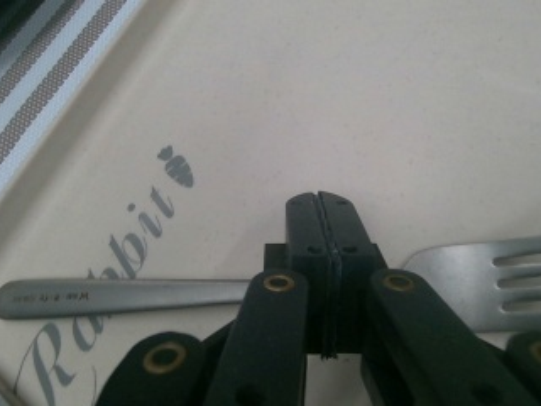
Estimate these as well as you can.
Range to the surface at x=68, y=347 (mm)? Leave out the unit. 118
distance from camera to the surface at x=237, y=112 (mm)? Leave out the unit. 135
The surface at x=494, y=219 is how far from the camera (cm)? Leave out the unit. 10.5
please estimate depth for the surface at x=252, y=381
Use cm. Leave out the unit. 4.8
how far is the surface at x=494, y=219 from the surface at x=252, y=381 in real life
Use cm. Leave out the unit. 9.0
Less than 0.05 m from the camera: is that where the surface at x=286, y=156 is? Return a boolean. false
